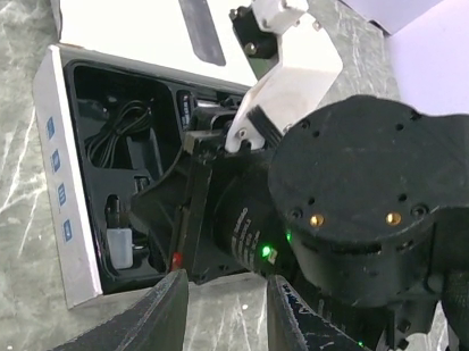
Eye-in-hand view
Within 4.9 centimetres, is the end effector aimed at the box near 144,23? Nope.
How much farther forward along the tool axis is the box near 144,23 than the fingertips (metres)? 0.343 metres.
